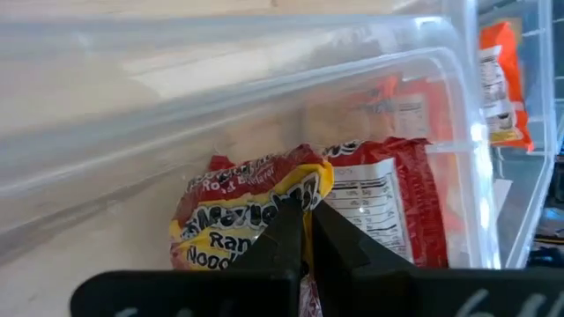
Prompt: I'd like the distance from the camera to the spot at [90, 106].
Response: About 154 mm.

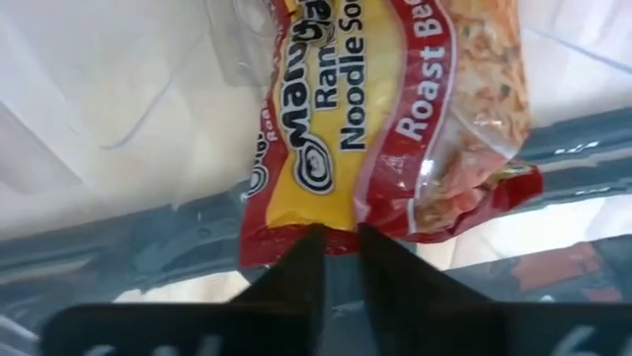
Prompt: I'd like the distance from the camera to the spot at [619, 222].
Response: About 326 mm.

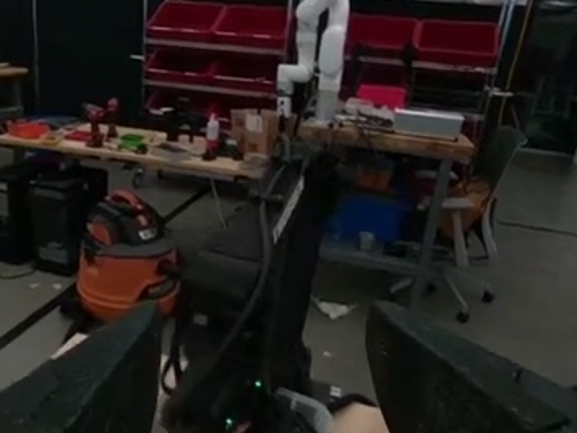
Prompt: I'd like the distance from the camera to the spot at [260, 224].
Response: About 480 mm.

